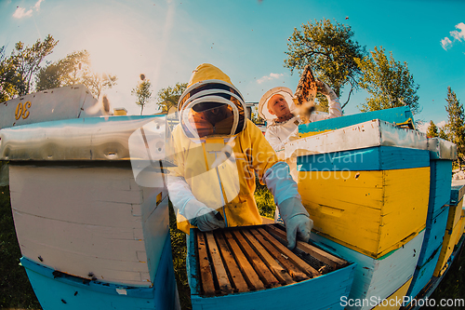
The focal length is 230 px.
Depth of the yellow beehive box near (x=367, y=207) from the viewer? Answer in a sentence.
The distance from the camera to the yellow beehive box near (x=367, y=207) is 77.3 centimeters.
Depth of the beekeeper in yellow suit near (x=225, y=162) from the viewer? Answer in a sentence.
The distance from the camera to the beekeeper in yellow suit near (x=225, y=162) is 116.9 centimeters.
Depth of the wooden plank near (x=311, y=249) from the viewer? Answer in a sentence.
The distance from the camera to the wooden plank near (x=311, y=249) is 82.5 centimeters.
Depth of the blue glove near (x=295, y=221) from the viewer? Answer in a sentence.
The distance from the camera to the blue glove near (x=295, y=221) is 92.7 centimeters.
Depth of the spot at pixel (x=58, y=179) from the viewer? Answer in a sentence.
The distance from the camera to the spot at pixel (x=58, y=179) is 75.8 centimeters.
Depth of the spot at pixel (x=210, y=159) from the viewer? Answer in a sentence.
The distance from the camera to the spot at pixel (x=210, y=159) is 116.1 centimeters.
